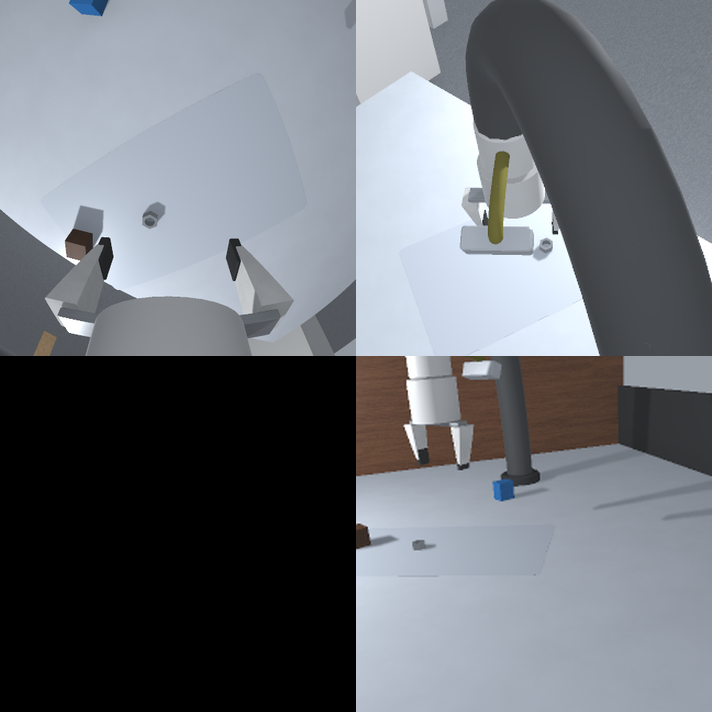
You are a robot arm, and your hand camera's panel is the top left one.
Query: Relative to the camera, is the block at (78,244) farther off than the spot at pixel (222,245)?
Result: Nope
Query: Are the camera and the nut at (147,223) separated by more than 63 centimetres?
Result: Nope
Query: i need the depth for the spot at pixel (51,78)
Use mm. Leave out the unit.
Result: 209
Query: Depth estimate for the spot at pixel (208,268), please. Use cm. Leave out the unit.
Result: 31.3
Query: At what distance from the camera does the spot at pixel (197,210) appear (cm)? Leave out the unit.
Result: 27.5
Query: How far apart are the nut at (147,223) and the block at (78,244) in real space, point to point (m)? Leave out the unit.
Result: 0.100
